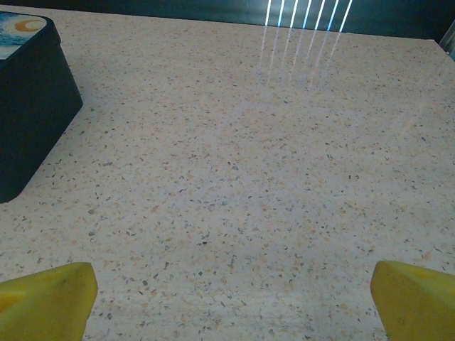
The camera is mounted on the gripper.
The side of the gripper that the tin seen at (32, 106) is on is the left.
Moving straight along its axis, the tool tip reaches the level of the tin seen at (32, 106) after 130 millimeters.
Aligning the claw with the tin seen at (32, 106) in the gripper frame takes 143 millimeters to the left and 27 millimeters up.
